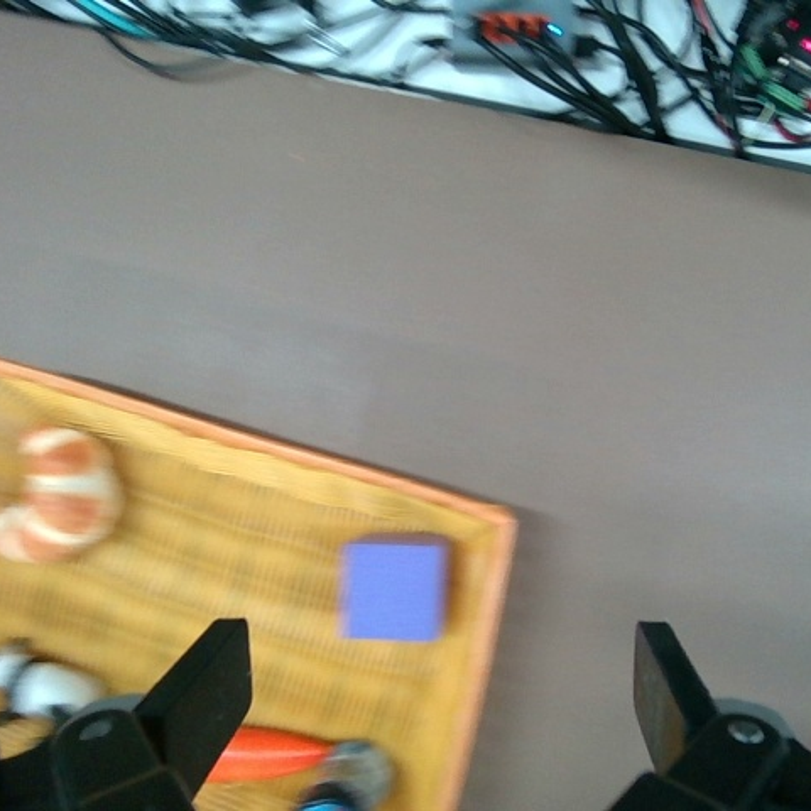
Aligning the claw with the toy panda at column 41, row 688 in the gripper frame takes 30.1 centimetres to the left and 15.7 centimetres down.
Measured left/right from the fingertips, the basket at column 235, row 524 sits 17.4 centimetres to the left.
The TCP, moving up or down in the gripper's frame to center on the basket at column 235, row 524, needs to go 4.9 centimetres down.
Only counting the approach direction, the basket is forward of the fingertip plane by 31.6 centimetres.
